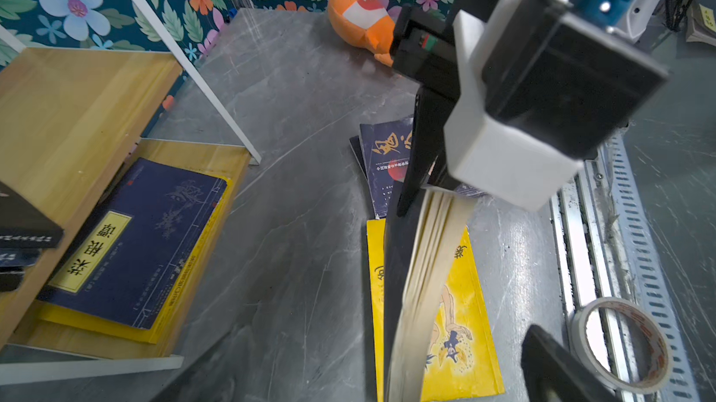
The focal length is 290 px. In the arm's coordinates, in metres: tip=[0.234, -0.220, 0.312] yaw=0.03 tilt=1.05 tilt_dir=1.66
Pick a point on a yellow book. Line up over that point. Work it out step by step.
Yellow book: at (463, 374)
Going straight down, the gripper lands at: (392, 352)
Gap right in the picture ≈ 0.062 m
Gap up in the picture ≈ -0.003 m
Picture right, in the arm's axes = (cos(yaw), sin(yaw)) = (cos(0.03), sin(0.03)) = (1.000, 0.030)
Picture up, in the arm's axes = (-sin(yaw), cos(yaw)) = (-0.030, 1.000)
Move = gap right × picture right + gap up × picture up = 0.062 × (1.000, 0.030) + (-0.003) × (-0.030, 1.000) = (0.062, -0.001) m
New position = tip + move = (0.234, -0.220) + (0.062, -0.001) = (0.296, -0.221) m
Distance to move = √(0.062² + (-0.001)²) = 0.062 m
Lined up before the move (within 0.02 m)? 0.062 ≥ 0.02, so no
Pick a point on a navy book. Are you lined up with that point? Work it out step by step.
Navy book: at (116, 275)
Going straight down, the gripper lands at: (392, 352)
Gap right in the picture ≈ -0.335 m
Gap up in the picture ≈ 0.090 m
Picture right, in the arm's axes = (cos(yaw), sin(yaw)) = (cos(0.03), sin(0.03)) = (1.000, 0.030)
Picture up, in the arm's axes = (-sin(yaw), cos(yaw)) = (-0.030, 1.000)
Move = gap right × picture right + gap up × picture up = -0.335 × (1.000, 0.030) + 0.090 × (-0.030, 1.000) = (-0.338, 0.080) m
New position = tip + move = (0.234, -0.220) + (-0.338, 0.080) = (-0.104, -0.140) m
Distance to move = √((-0.338)² + 0.080²) = 0.347 m
Lined up (within 0.02 m)? 0.347 ≥ 0.02, so no
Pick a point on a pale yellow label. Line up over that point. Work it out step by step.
Pale yellow label: at (70, 278)
Going straight down, the gripper lands at: (392, 352)
Gap right in the picture ≈ -0.379 m
Gap up in the picture ≈ 0.084 m
Picture right, in the arm's axes = (cos(yaw), sin(yaw)) = (cos(0.03), sin(0.03)) = (1.000, 0.030)
Picture up, in the arm's axes = (-sin(yaw), cos(yaw)) = (-0.030, 1.000)
Move = gap right × picture right + gap up × picture up = -0.379 × (1.000, 0.030) + 0.084 × (-0.030, 1.000) = (-0.382, 0.073) m
New position = tip + move = (0.234, -0.220) + (-0.382, 0.073) = (-0.148, -0.147) m
Distance to move = √((-0.382)² + 0.073²) = 0.389 m
Lined up before the move (within 0.02 m)? 0.389 ≥ 0.02, so no
